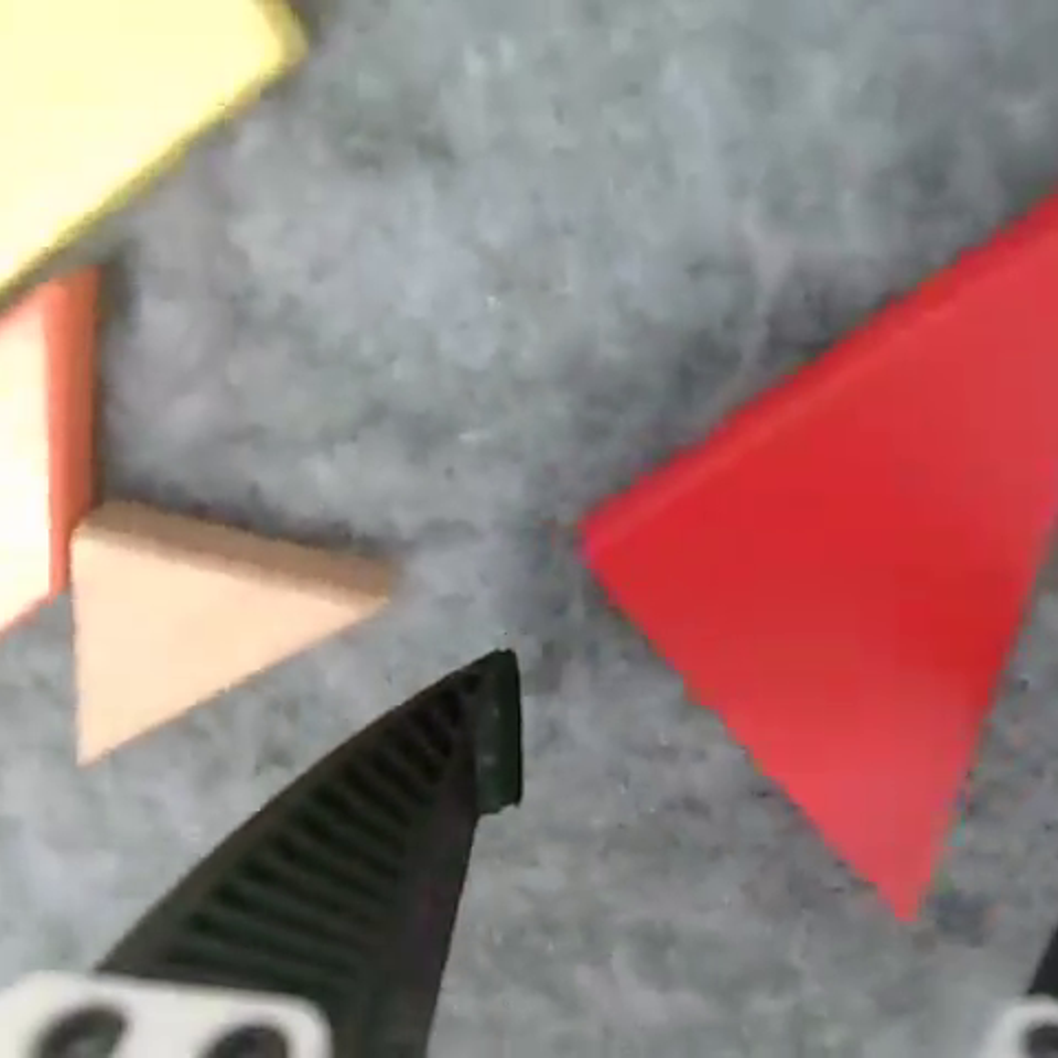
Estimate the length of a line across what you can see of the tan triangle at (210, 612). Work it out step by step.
Physical size ≈ 2.1 cm
Edge pixels: (157, 509), (245, 680)
Apparent size = √((245 − 157)² + (680 − 509)²) = 192 px
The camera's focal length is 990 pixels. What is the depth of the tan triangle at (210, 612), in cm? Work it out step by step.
Depth = focal length × physical size / apparent size = 990 × 2.1 / 192 = 10.8 cm
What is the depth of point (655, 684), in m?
0.122
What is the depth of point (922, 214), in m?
0.098
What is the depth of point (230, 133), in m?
0.096
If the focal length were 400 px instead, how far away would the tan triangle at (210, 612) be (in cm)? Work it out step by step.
Depth = focal length × physical size / apparent size = 400 × 2.1 / 192 = 4.4 cm
